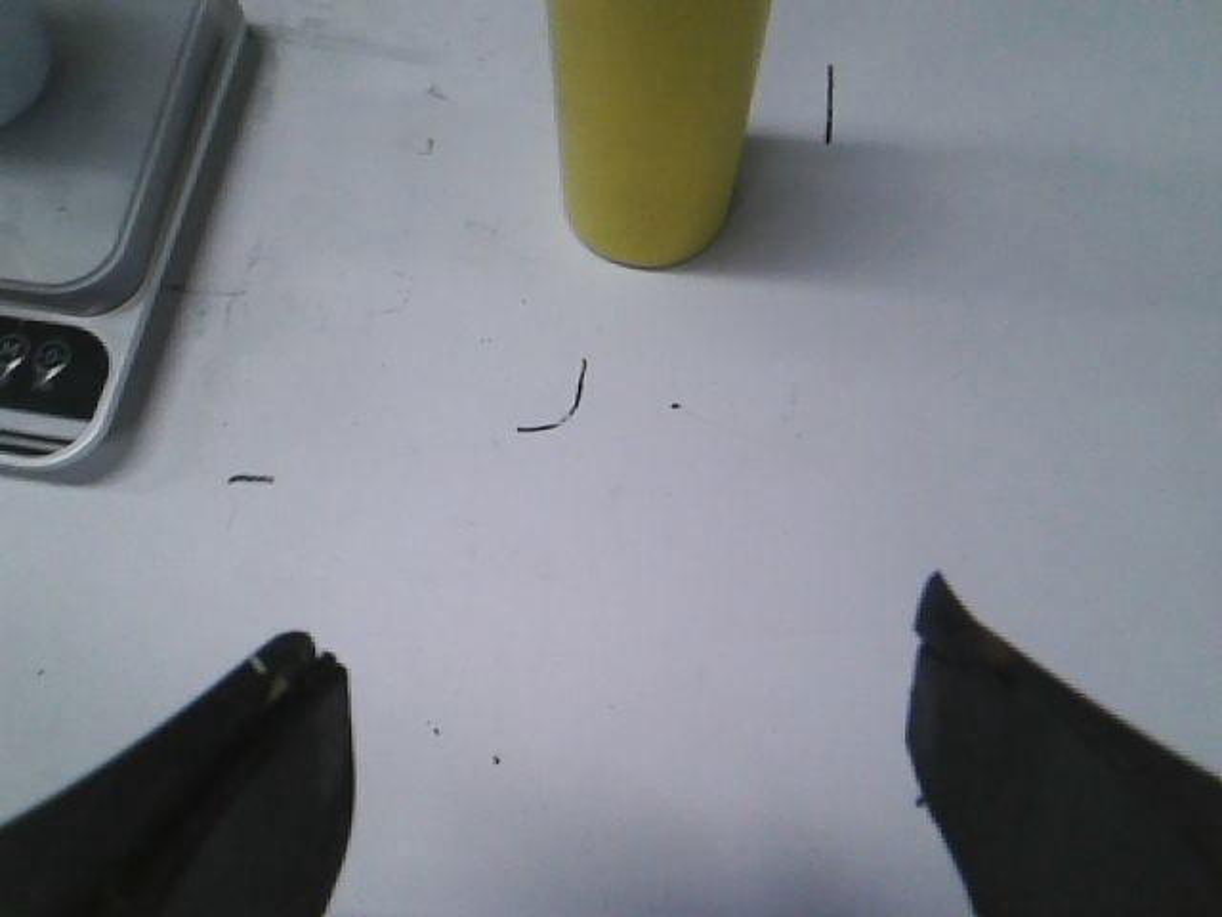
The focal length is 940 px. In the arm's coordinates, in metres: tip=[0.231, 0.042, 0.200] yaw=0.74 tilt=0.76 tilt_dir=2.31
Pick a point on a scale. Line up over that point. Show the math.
Scale: pixel (104, 161)
Where the gripper would land: (630, 779)
Gap right in the image ≈ -0.172 m
Gap up in the image ≈ 0.197 m
Image right, in the arm's axes = (cos(yaw), sin(yaw)) = (cos(0.74), sin(0.74)) = (0.738, 0.674)
Image up, in the arm's axes = (-sin(yaw), cos(yaw)) = (-0.674, 0.738)
Move = gap right × image right + gap up × image up = -0.172 × (0.738, 0.674) + 0.197 × (-0.674, 0.738) = (-0.260, 0.029) m
Target = tip + move = (0.231, 0.042) + (-0.260, 0.029) = (-0.029, 0.071) m
Distance to move = √((-0.260)² + 0.029²) = 0.262 m
Lined up to begin with (within 0.02 m)? 0.262 ≥ 0.02, so no
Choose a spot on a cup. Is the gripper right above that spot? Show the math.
Cup: pixel (655, 75)
Where the gripper would land: (630, 779)
Gap right in the image ≈ 0.011 m
Gap up in the image ≈ 0.173 m
Image right, in the arm's axes = (cos(yaw), sin(yaw)) = (cos(0.74), sin(0.74)) = (0.738, 0.674)
Image up, in the arm's axes = (-sin(yaw), cos(yaw)) = (-0.674, 0.738)
Move = gap right × image right + gap up × image up = 0.011 × (0.738, 0.674) + 0.173 × (-0.674, 0.738) = (-0.108, 0.135) m
Target = tip + move = (0.231, 0.042) + (-0.108, 0.135) = (0.123, 0.177) m
Distance to move = √((-0.108)² + 0.135²) = 0.173 m
Lined up (within 0.02 m)? 0.173 ≥ 0.02, so no
